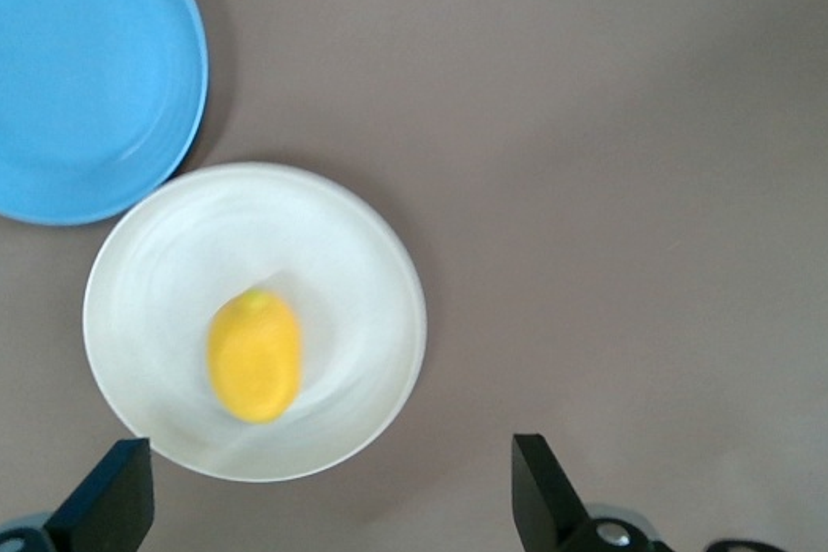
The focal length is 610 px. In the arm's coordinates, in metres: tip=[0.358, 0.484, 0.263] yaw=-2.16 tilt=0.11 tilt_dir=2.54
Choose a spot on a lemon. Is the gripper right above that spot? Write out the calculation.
Lemon: pixel (254, 354)
Where the gripper would land: (352, 232)
Gap right in the image ≈ -0.061 m
Gap up in the image ≈ -0.065 m
Image right, in the arm's axes = (cos(yaw), sin(yaw)) = (cos(-2.16), sin(-2.16)) = (-0.556, -0.831)
Image up, in the arm's axes = (-sin(yaw), cos(yaw)) = (0.831, -0.556)
Move = gap right × image right + gap up × image up = -0.061 × (-0.556, -0.831) + (-0.065) × (0.831, -0.556) = (-0.020, 0.087) m
Target = tip + move = (0.358, 0.484) + (-0.020, 0.087) = (0.338, 0.571) m
Distance to move = √((-0.020)² + 0.087²) = 0.089 m
Lined up (within 0.02 m)? 0.089 ≥ 0.02, so no
